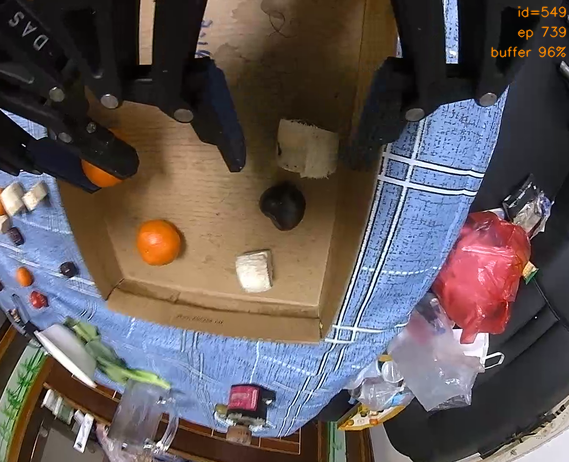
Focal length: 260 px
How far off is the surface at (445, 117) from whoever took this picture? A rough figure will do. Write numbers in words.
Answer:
Twelve centimetres.
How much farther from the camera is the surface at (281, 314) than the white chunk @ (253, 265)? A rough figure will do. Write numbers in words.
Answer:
Four centimetres.
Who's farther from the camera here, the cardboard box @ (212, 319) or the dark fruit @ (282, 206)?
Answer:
The cardboard box.
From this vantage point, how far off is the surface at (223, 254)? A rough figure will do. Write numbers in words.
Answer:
Nineteen centimetres.
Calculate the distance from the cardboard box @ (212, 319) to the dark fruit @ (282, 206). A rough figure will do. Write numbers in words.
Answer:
Twelve centimetres.
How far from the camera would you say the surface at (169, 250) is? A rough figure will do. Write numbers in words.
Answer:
Seventeen centimetres.
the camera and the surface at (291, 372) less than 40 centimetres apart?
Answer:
Yes.
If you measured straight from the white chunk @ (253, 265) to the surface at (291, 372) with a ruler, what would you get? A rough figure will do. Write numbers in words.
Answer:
Seventeen centimetres.
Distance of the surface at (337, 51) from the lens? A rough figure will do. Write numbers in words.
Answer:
Eleven centimetres.
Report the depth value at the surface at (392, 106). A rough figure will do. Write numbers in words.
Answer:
Seven centimetres.
